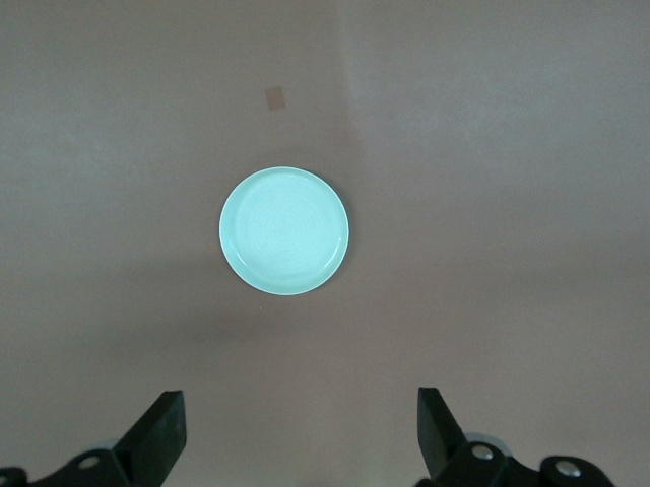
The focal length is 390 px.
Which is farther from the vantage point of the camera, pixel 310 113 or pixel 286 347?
pixel 286 347

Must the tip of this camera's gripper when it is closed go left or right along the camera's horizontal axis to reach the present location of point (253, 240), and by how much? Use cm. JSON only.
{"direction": "left", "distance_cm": 9.8}

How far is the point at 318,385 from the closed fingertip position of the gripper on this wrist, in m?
0.478

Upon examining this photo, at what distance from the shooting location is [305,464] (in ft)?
2.113

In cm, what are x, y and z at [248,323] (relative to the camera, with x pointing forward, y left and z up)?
(59.8, 12.1, -11.5)

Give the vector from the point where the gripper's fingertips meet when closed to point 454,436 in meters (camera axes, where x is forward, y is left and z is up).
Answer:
(-0.050, -0.047, 0.007)

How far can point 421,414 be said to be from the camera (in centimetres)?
14.4

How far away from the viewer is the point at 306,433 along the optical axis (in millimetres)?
633

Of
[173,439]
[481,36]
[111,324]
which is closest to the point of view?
[173,439]

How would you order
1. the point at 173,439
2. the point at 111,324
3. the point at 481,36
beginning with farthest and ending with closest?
the point at 111,324 > the point at 481,36 > the point at 173,439

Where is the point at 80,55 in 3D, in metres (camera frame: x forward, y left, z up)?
(0.527, 0.335, 0.261)

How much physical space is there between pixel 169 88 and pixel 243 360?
16.11 inches

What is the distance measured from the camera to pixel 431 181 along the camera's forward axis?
0.555m

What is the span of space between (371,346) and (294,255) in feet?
0.605

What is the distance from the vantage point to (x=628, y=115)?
535 mm

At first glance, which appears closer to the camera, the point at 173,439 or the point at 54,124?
the point at 173,439

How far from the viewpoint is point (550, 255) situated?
22.48 inches

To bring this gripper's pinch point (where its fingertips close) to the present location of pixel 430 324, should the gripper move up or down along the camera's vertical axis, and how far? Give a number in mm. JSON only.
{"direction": "down", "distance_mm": 53}

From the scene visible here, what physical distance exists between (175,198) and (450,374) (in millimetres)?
493

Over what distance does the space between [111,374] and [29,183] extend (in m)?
0.311

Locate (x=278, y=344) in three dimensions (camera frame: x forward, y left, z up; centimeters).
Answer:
(60.4, 7.6, -14.8)

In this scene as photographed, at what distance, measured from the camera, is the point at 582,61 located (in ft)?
1.719

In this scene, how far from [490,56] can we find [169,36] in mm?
431

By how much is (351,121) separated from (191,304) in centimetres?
35.8

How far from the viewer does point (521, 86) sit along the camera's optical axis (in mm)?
530

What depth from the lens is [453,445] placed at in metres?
0.112
